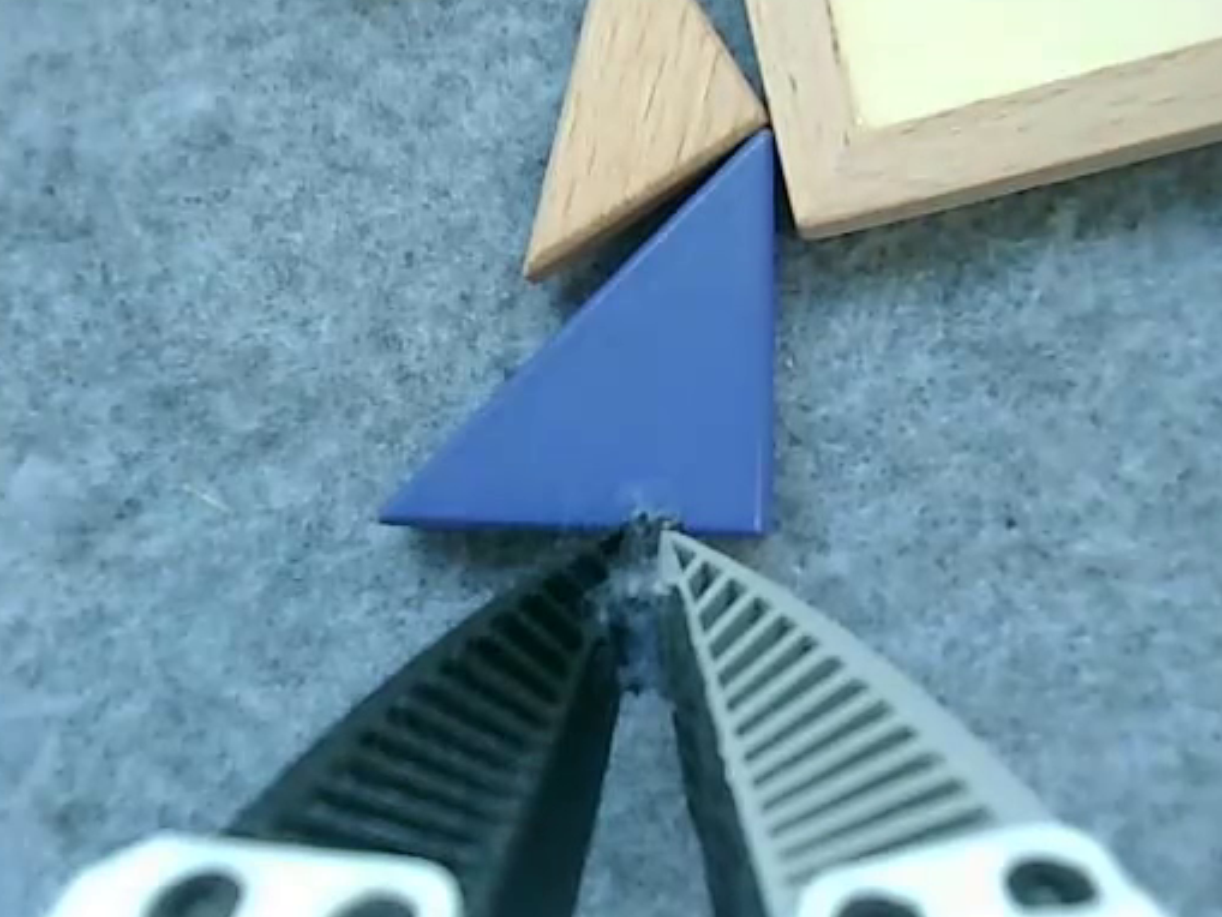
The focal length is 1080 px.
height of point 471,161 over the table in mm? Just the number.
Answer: 0
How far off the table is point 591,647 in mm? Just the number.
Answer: 23
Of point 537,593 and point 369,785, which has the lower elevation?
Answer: point 537,593
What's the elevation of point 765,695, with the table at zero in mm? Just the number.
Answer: 35
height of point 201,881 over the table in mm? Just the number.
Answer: 61
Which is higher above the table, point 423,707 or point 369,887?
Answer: point 369,887
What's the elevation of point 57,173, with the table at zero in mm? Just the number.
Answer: 0
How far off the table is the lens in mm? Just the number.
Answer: 129
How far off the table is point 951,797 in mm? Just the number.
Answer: 45
